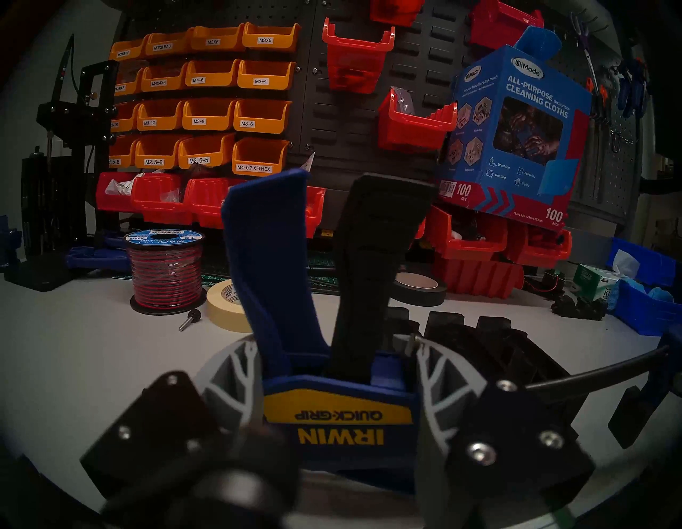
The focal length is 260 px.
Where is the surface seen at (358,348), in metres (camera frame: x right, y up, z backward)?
(0.007, -0.031, -0.096)

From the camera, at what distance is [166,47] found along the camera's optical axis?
1.248 feet

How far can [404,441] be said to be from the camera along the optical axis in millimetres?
100

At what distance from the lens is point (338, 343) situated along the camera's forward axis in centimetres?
9.8

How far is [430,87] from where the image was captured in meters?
0.485

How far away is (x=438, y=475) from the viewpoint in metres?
0.058

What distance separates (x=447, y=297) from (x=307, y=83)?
0.495m

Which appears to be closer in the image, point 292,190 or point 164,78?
point 292,190

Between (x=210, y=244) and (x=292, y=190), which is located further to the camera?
(x=210, y=244)

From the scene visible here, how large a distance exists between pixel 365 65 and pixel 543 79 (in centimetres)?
26.0

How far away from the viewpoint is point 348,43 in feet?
1.076

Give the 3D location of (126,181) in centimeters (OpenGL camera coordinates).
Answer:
(-40.3, 15.8, -42.7)

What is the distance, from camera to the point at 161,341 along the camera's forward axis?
0.795 feet

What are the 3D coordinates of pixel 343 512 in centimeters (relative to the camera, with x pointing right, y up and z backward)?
(0.2, -13.8, -12.4)

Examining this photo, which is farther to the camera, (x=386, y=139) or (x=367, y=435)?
(x=386, y=139)

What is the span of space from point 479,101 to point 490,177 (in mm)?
121

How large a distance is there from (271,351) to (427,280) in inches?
15.92

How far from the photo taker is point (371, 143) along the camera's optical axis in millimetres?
520

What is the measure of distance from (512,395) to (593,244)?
783mm

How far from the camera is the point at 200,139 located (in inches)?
18.60

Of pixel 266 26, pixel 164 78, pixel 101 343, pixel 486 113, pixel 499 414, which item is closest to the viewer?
pixel 499 414

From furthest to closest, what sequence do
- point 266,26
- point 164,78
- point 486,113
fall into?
point 266,26
point 164,78
point 486,113

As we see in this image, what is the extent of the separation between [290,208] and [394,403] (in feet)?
0.268
